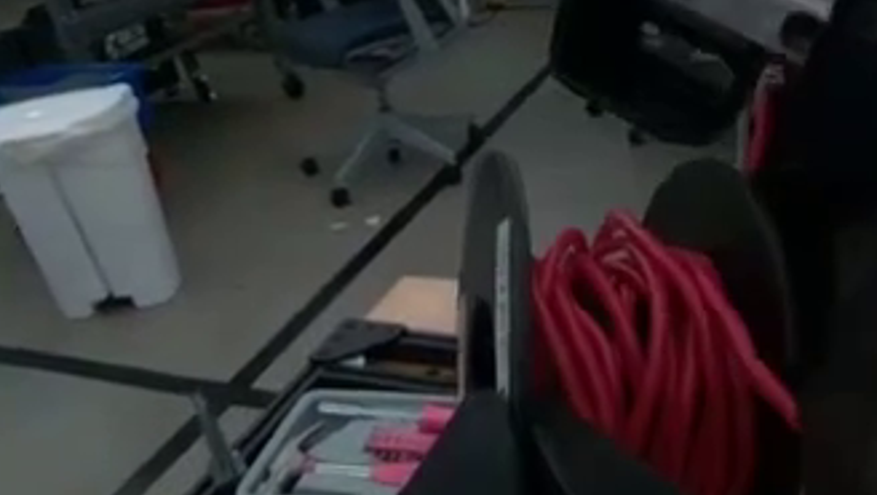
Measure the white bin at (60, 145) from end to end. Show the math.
Actual size: about 61.7 cm
Edges: (46, 98), (97, 303)
Size in the image = sqrt((97 - 46)^2 + (303 - 98)^2) = 211 px
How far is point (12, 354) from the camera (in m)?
2.506
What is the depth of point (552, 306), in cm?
12.2
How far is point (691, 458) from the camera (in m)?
0.115
